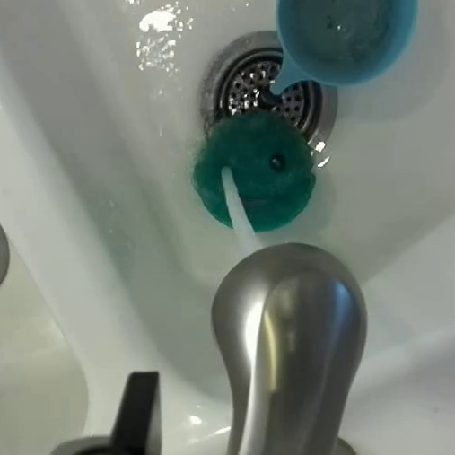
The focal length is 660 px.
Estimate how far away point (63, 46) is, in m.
0.480
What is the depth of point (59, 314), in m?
0.442
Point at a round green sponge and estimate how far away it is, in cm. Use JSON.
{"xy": [256, 169], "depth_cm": 53.7}
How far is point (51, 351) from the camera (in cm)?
63.6
